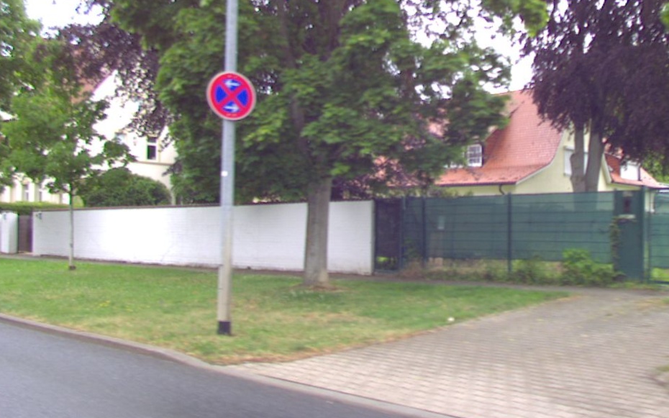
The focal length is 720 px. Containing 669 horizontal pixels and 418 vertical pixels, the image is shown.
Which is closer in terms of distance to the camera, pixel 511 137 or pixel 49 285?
pixel 49 285

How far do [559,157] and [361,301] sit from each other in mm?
24427

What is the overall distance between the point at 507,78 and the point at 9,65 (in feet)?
86.9

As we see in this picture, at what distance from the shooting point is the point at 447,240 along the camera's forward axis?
1672cm

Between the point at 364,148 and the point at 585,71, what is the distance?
63.3ft

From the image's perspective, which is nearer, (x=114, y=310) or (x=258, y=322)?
(x=258, y=322)

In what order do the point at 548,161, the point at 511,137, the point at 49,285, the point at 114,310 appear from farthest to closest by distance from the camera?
the point at 511,137 > the point at 548,161 > the point at 49,285 > the point at 114,310

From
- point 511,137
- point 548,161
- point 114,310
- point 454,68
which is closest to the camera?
point 454,68

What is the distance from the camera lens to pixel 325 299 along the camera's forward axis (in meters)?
12.7

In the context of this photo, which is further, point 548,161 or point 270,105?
point 548,161

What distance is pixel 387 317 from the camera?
10631 millimetres

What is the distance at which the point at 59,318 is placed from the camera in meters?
11.8

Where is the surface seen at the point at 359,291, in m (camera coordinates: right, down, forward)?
(0.53, 1.58, 14.11)

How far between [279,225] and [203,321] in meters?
10.6

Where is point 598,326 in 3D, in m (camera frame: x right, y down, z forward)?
(3.36, 1.45, 8.78)

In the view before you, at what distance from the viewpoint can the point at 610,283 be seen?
43.9 ft

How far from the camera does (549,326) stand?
29.7ft

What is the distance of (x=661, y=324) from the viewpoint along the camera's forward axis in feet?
28.3

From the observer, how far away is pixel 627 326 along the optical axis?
869cm

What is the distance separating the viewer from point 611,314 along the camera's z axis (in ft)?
31.4

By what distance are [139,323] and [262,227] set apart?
11262 millimetres

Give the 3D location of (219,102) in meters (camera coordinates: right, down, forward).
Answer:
(-1.67, -1.54, 11.03)

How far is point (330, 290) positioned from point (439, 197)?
6719mm
